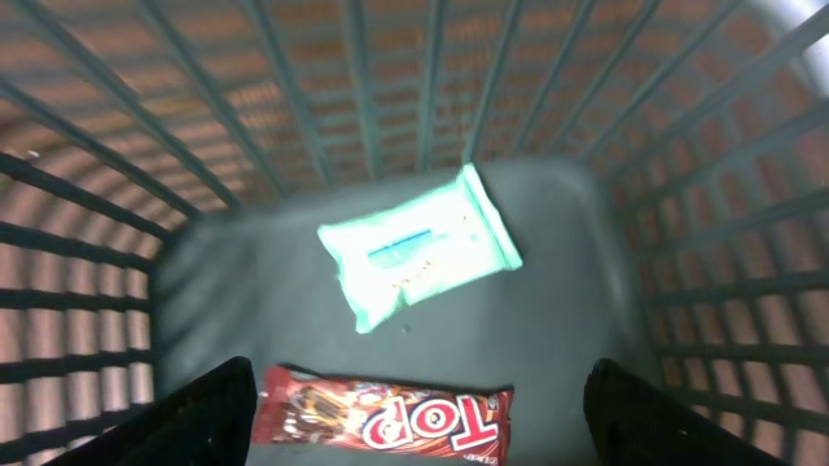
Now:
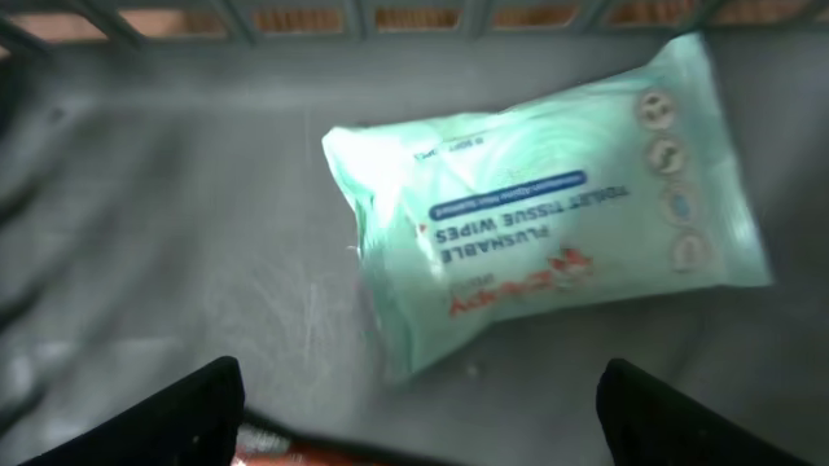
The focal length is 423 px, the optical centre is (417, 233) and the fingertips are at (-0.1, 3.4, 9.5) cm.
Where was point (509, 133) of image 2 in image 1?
[396, 217]
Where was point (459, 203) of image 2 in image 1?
[378, 248]
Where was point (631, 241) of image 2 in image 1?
[455, 255]
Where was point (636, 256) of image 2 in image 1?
[459, 261]
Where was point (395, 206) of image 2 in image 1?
[352, 254]
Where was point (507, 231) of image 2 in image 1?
[400, 257]
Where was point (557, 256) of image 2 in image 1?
[424, 266]
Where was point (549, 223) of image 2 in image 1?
[418, 252]
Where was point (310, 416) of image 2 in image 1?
[325, 363]
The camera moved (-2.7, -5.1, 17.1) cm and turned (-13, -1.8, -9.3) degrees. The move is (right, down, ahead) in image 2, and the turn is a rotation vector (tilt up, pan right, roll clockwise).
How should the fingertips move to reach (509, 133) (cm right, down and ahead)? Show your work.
Same point in image 1: (396, 217)
Lens distortion: small
Corrected for the turn = (396, 217) rotated by (13, 1.8, 9.3) degrees = (420, 117)
Parallax in x = 420 - 509 = -89 px
Pixels from centre = 420 - 417 = 3 px
Depth = (focal length * move right - pixels from centre * move ahead) / parallax = (423 * (-2.7) - 3 * 17.1) / (-89) = (-1142.1 - 51.3) / (-89) = -1193.4 / (-89) = 13.4 cm
Right of the camera = (x - centre x) * depth / focal length = (509 - 417) * 13.4 / 423 = 2.9 cm
Down from the camera = (y - centre y) * depth / focal length = (133 - 233) * 13.4 / 423 = -3.2 cm
Offset = (right, down, depth) - fingertips = (2.9, -3.2, 13.4) - (-0.1, 3.4, 9.5) = (3.0, -6.6, 3.9) cm
Is that point where the fingertips would close? no
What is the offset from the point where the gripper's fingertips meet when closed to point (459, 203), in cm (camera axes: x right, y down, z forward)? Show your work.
Same point in image 1: (378, 248)
Lens distortion: small
Corrected for the turn = (378, 248) rotated by (13, 1.8, 9.3) degrees = (397, 146)
Parallax in x = 397 - 459 = -62 px
Pixels from centre = 397 - 417 = -20 px
Depth = (focal length * move right - pixels from centre * move ahead) / parallax = (423 * (-2.7) - (-20) * 17.1) / (-62) = (-1142.1 - (-342)) / (-62) = -800.1 / (-62) = 12.9 cm
Right of the camera = (x - centre x) * depth / focal length = (459 - 417) * 12.9 / 423 = 1.3 cm
Down from the camera = (y - centre y) * depth / focal length = (203 - 233) * 12.9 / 423 = -0.9 cm
Offset = (right, down, depth) - fingertips = (1.3, -0.9, 12.9) - (-0.1, 3.4, 9.5) = (1.4, -4.3, 3.4) cm
Is that point where the fingertips would close? no
